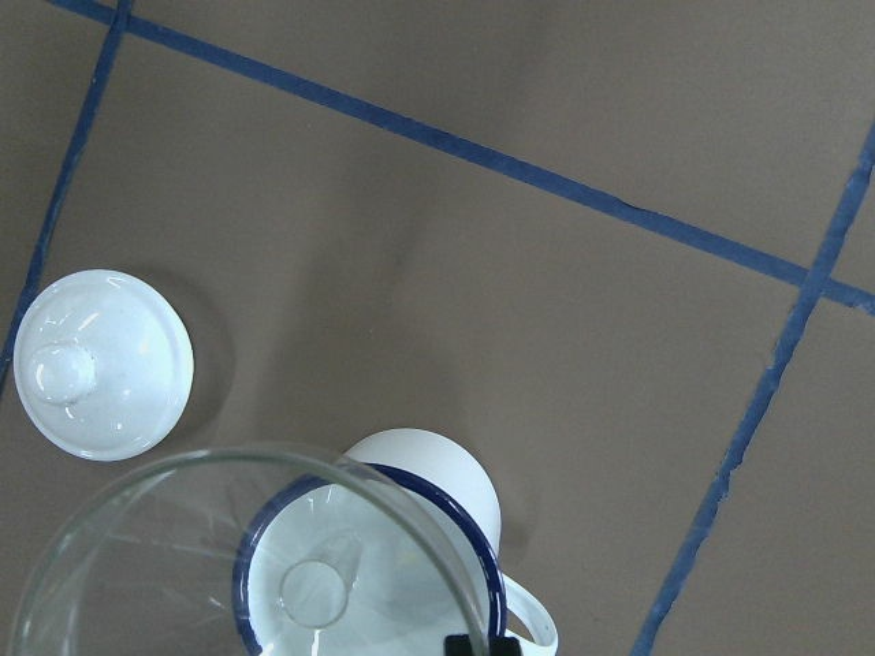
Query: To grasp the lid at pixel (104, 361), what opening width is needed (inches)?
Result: 4.1 inches
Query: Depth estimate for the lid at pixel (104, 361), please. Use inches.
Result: 13.6 inches
